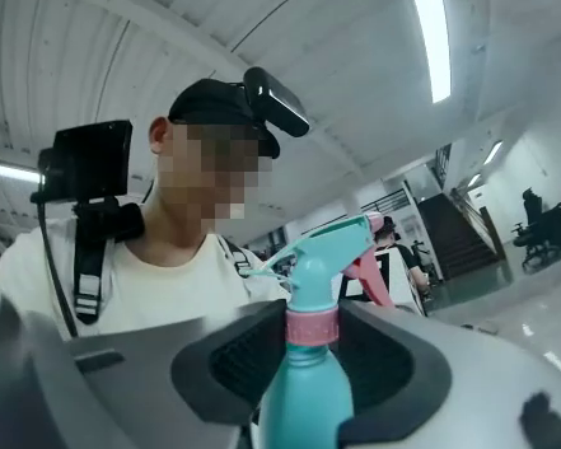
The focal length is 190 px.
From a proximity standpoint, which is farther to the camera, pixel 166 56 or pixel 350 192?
pixel 350 192

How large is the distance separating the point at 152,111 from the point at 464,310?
4.38 metres

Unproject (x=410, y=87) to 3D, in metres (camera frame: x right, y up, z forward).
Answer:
(1.400, 1.534, 1.521)

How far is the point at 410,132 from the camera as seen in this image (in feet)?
7.60

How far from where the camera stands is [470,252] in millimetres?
3575

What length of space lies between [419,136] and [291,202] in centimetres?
273.9

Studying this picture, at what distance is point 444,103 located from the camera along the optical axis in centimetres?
172.2

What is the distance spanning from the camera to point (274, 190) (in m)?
3.36

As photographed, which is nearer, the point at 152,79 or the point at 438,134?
the point at 152,79

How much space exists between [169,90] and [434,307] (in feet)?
14.60

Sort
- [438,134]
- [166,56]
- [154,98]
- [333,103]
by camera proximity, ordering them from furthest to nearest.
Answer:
[438,134] → [333,103] → [154,98] → [166,56]

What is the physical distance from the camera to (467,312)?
1.79 metres

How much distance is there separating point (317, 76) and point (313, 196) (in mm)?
2534

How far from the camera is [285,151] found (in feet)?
7.89

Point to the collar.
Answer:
(312, 326)

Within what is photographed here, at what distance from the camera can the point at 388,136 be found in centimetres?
236.9

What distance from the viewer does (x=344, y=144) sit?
7.997 ft

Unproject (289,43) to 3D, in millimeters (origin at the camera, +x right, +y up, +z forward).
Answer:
(16, 1370, 1117)
